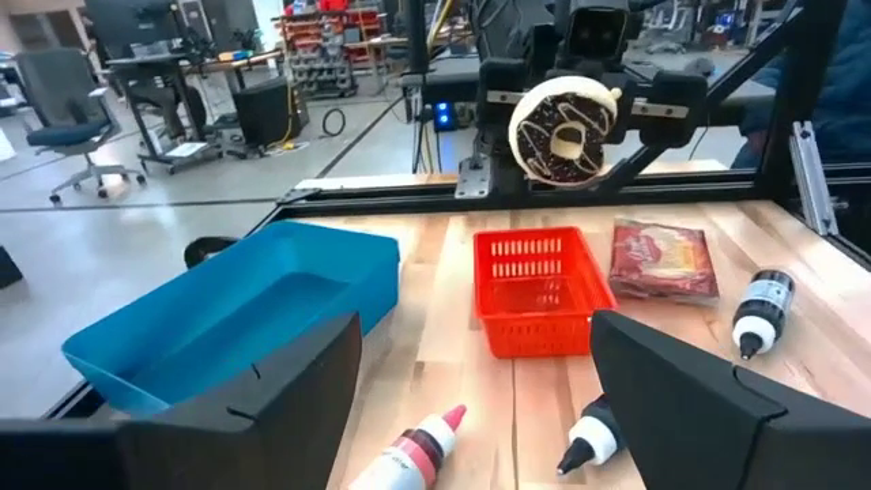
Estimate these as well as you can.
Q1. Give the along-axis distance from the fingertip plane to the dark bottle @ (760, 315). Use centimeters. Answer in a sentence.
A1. Looking down the gripper's axis, the fingertips are behind the dark bottle @ (760, 315) by 22.4 cm.

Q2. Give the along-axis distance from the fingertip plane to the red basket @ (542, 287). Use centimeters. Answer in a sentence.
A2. Looking down the gripper's axis, the fingertips are behind the red basket @ (542, 287) by 34.0 cm.

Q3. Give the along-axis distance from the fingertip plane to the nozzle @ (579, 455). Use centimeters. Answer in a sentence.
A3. Looking down the gripper's axis, the fingertips are behind the nozzle @ (579, 455) by 12.3 cm.

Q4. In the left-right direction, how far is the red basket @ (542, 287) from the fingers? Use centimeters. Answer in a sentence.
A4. The left/right displacement of the red basket @ (542, 287) relative to the tool tip is 10.0 cm to the right.

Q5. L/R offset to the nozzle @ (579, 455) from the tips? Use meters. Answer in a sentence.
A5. The left/right gap between the gripper fingers and the nozzle @ (579, 455) measures 0.079 m to the right.

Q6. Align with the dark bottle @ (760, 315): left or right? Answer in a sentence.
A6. Relative to the gripper, the dark bottle @ (760, 315) is on the right.

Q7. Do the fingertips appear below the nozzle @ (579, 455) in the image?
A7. No.

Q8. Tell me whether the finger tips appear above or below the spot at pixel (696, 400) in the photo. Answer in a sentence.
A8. The finger tips appear above the spot at pixel (696, 400) in the photo.

